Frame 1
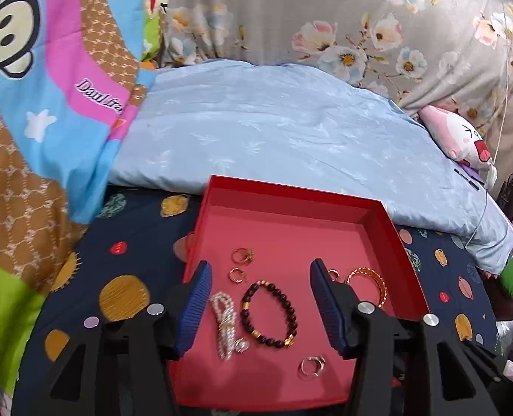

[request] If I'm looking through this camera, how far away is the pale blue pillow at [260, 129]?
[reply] About 42.1 cm
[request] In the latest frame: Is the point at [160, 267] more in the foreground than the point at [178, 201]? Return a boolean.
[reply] True
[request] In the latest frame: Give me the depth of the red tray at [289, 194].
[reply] About 29.2 cm
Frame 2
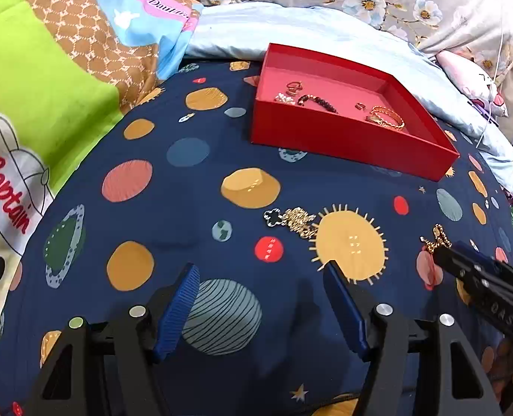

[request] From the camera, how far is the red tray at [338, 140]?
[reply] About 20.3 cm
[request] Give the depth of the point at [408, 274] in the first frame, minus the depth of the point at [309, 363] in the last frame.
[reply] 10.6 cm
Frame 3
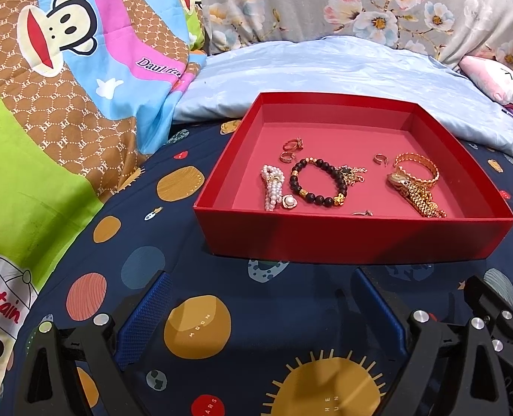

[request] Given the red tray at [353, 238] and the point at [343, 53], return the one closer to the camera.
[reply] The red tray at [353, 238]
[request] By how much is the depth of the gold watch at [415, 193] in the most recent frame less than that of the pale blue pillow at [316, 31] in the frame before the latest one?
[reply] 34.1 cm
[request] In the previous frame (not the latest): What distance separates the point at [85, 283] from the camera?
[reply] About 12.1 cm
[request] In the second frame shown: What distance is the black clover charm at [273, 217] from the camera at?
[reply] About 17.2 cm
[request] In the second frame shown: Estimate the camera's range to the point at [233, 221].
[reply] About 16.6 cm
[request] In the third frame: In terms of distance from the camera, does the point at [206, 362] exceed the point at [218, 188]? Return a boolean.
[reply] False
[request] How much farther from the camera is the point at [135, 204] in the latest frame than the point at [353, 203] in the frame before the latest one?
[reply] 3.6 cm
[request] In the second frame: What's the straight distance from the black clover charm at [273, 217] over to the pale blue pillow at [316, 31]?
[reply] About 65.6 cm
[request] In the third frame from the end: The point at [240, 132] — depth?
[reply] About 39.7 cm
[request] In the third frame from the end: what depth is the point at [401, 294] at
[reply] About 21.9 cm
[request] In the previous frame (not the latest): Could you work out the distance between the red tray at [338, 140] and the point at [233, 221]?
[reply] About 12.5 cm
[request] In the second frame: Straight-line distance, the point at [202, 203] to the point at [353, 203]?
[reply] About 12.7 cm
